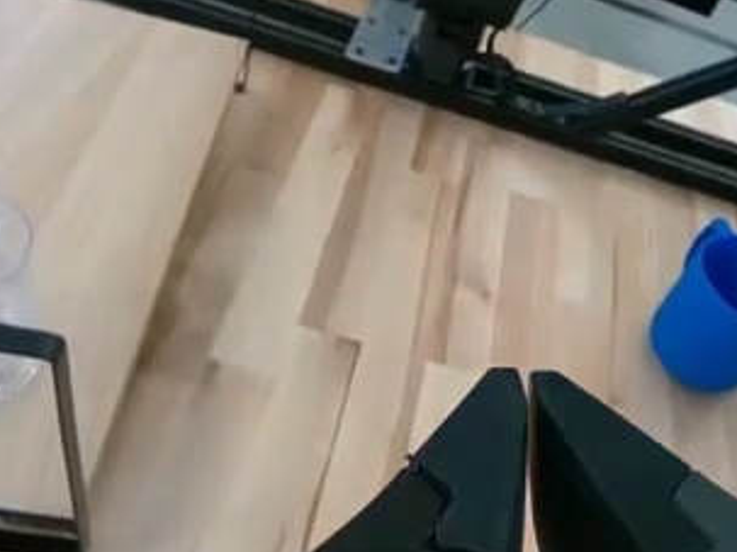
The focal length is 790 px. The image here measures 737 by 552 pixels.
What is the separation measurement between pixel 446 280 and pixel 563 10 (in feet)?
6.841

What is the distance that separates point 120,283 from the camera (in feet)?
1.519

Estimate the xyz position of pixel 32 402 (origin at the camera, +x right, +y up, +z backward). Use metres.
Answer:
(-0.163, -0.062, -0.405)

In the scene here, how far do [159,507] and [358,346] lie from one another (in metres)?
0.159

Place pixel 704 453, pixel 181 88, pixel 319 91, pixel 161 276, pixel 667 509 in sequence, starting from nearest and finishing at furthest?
pixel 667 509
pixel 161 276
pixel 704 453
pixel 181 88
pixel 319 91

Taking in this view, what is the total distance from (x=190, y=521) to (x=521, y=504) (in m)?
0.389

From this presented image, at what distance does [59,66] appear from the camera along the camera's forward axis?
0.572 metres

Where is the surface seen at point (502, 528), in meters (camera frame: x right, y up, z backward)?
(0.011, -0.020, -0.063)

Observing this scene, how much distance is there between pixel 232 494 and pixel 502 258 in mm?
276

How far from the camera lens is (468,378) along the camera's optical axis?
0.524 m

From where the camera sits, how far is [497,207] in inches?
25.34

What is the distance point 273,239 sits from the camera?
0.570m

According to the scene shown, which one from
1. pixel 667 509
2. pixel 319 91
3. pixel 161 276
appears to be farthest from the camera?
pixel 319 91

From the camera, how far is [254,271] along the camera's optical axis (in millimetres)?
548

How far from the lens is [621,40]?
2379 mm

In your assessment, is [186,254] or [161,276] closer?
[161,276]

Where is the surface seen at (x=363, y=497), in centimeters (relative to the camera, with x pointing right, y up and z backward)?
(-0.2, -12.6, -45.4)

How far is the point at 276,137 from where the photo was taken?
0.642 m

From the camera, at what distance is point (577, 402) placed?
0.090 meters

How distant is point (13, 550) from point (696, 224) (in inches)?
22.71

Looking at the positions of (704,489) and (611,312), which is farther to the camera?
(611,312)
